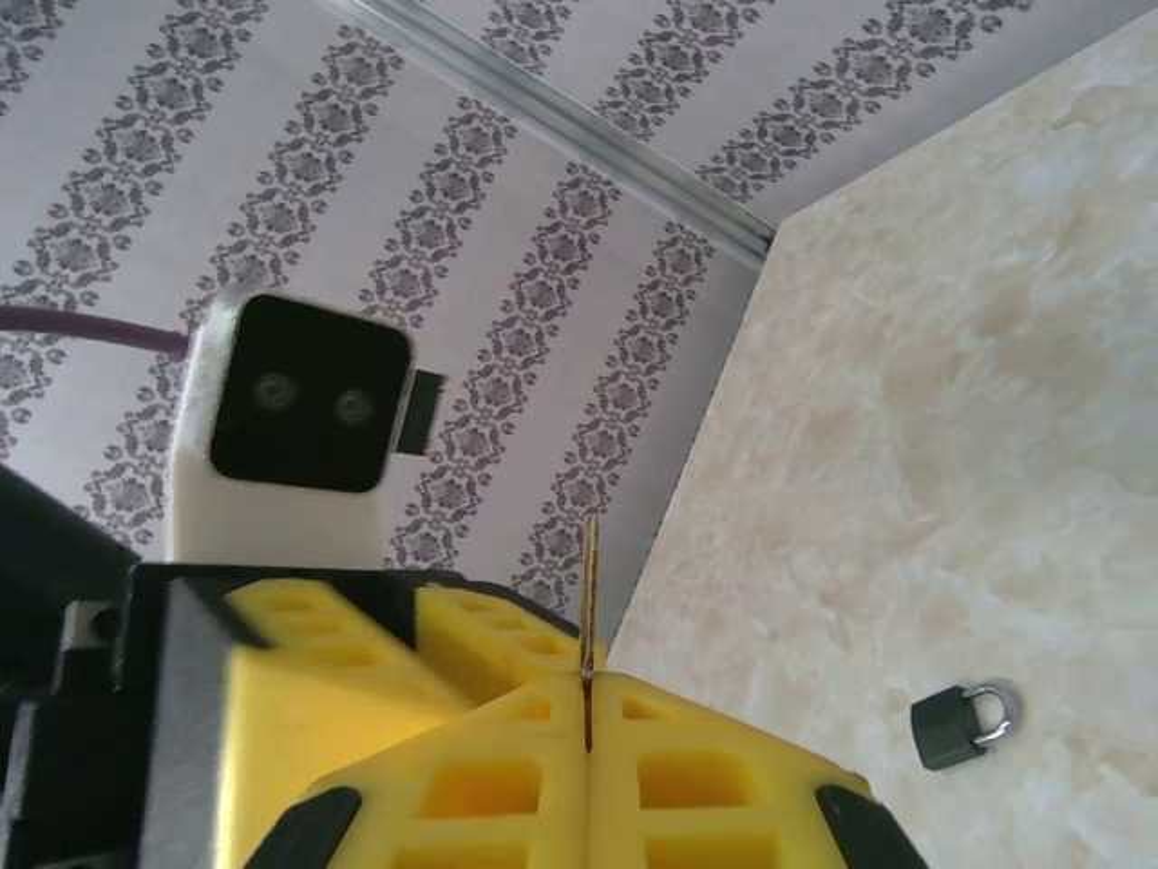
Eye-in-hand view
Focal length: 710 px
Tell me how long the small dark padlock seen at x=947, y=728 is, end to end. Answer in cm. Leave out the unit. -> 4.9
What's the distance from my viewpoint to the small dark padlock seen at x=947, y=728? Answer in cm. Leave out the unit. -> 32.9
